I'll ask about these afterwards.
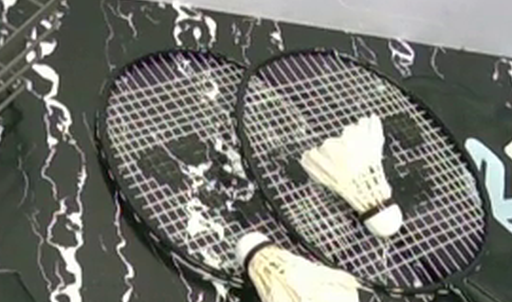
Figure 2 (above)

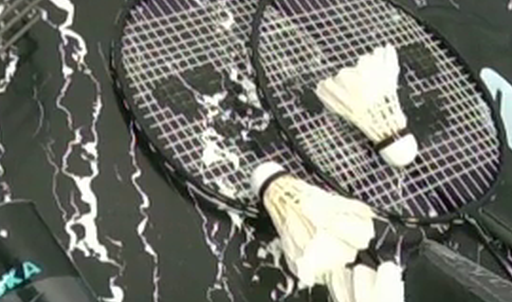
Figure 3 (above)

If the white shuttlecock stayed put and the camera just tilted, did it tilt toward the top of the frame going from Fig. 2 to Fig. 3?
no
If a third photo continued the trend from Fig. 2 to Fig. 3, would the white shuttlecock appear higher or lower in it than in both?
higher
